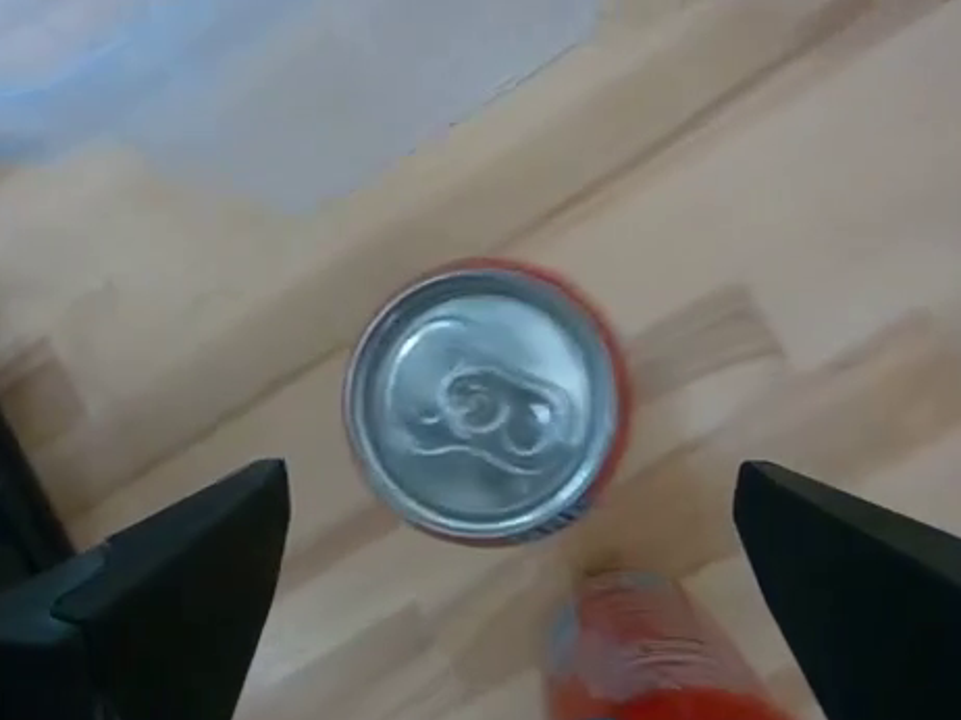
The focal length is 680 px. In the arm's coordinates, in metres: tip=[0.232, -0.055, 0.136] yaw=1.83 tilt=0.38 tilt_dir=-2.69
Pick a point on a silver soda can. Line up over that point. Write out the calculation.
Silver soda can: pixel (487, 383)
Going straight down, the gripper lands at: (515, 468)
Error right in the image ~ -0.006 m
Error up in the image ~ 0.017 m
Image right, in the arm's axes = (cos(yaw), sin(yaw)) = (cos(1.83), sin(1.83)) = (-0.256, 0.967)
Image up, in the arm's axes = (-sin(yaw), cos(yaw)) = (-0.967, -0.256)
Move = error right * image right + error up * image up = -0.006 * (-0.256, 0.967) + 0.017 * (-0.967, -0.256) = (-0.015, -0.010) m
Target = tip + move = (0.232, -0.055) + (-0.015, -0.010) = (0.217, -0.065) m
Distance to move = sqrt((-0.015)**2 + (-0.010)**2) = 0.018 m
Lined up before the move (within 0.02 m)? 0.018 < 0.02, so yes
